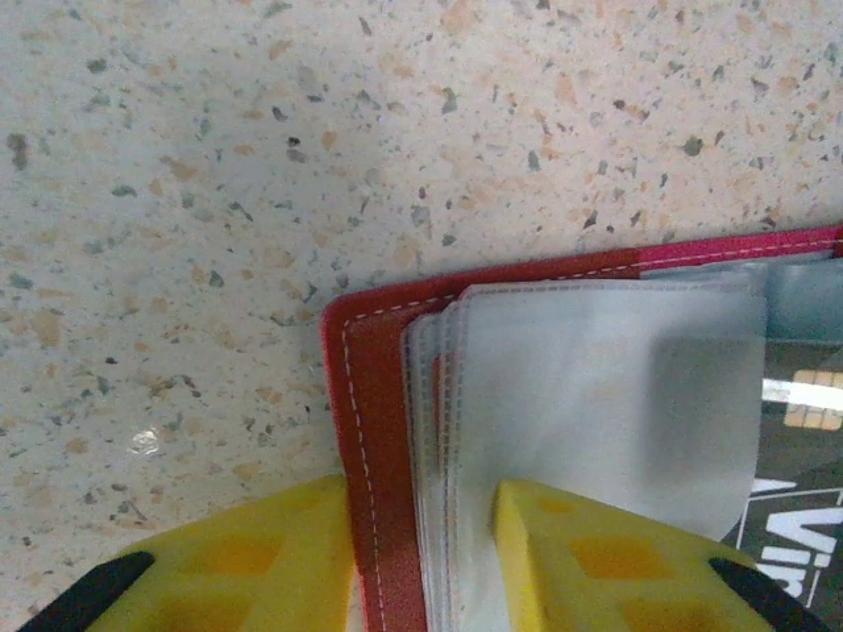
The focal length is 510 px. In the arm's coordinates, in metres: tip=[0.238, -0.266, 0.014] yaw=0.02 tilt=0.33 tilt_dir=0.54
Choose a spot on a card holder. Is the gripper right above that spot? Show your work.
Card holder: at (376, 395)
Where the gripper would land: (428, 503)
Offset right in the image ≈ -0.009 m
Offset up in the image ≈ 0.024 m
Image right, in the arm's axes = (cos(yaw), sin(yaw)) = (cos(0.02), sin(0.02)) = (1.000, 0.020)
Image up, in the arm's axes = (-sin(yaw), cos(yaw)) = (-0.020, 1.000)
Move = offset right * image right + offset up * image up = -0.009 * (1.000, 0.020) + 0.024 * (-0.020, 1.000) = (-0.009, 0.024) m
New position = tip + move = (0.238, -0.266) + (-0.009, 0.024) = (0.229, -0.242) m
Distance to move = sqrt((-0.009)^2 + 0.024^2) = 0.026 m
Lined up (within 0.02 m)? 0.026 >= 0.02, so no
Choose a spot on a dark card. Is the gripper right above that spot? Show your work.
Dark card: at (804, 486)
Where the gripper would land: (428, 503)
Offset right in the image ≈ 0.068 m
Offset up in the image ≈ 0.002 m
Image right, in the arm's axes = (cos(yaw), sin(yaw)) = (cos(0.02), sin(0.02)) = (1.000, 0.020)
Image up, in the arm's axes = (-sin(yaw), cos(yaw)) = (-0.020, 1.000)
Move = offset right * image right + offset up * image up = 0.068 * (1.000, 0.020) + 0.002 * (-0.020, 1.000) = (0.068, 0.003) m
New position = tip + move = (0.238, -0.266) + (0.068, 0.003) = (0.306, -0.263) m
Distance to move = sqrt(0.068^2 + 0.003^2) = 0.068 m
Lined up (within 0.02 m)? 0.068 >= 0.02, so no
